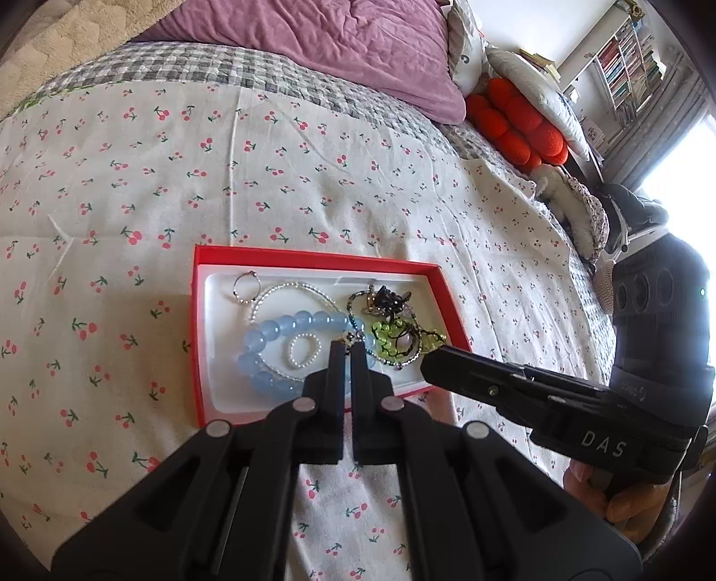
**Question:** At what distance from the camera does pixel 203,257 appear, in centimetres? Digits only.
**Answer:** 13.3

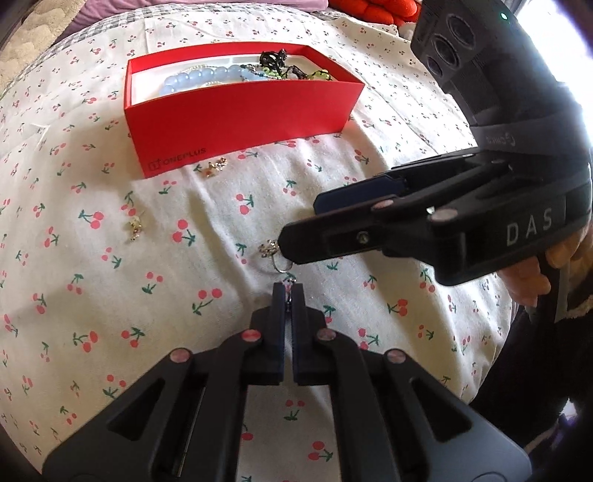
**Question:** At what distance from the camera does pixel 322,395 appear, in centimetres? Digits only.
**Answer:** 10.0

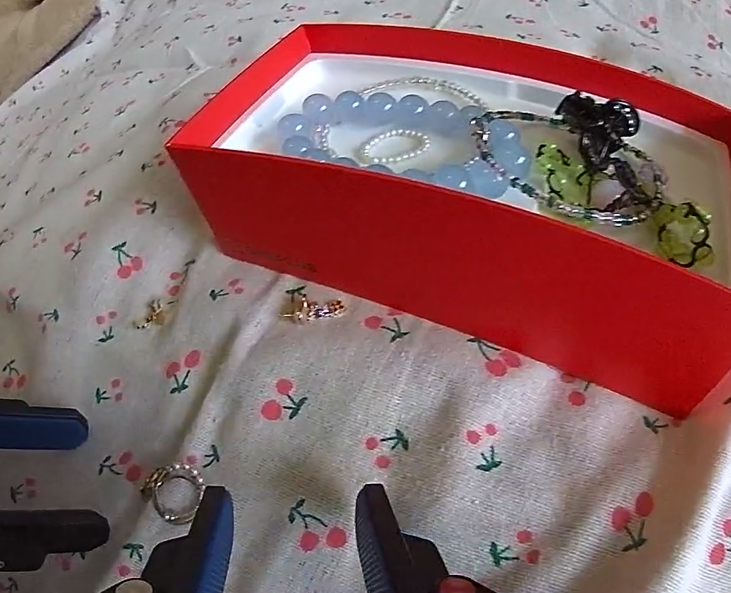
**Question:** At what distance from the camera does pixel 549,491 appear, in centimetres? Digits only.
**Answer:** 12.0

